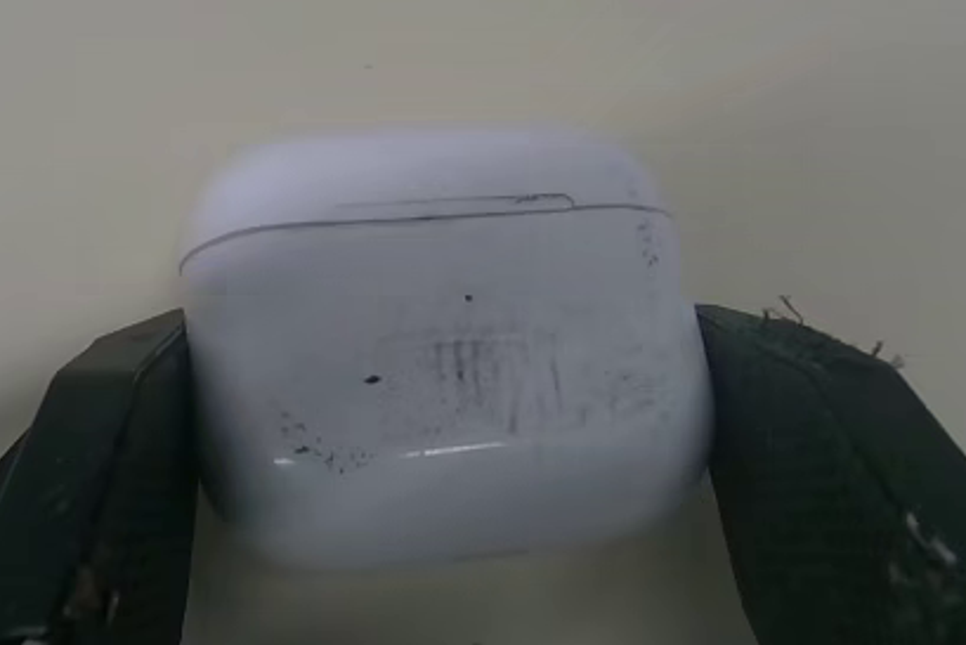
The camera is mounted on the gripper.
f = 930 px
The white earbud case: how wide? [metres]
0.049 meters
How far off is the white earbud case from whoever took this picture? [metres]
0.085 meters
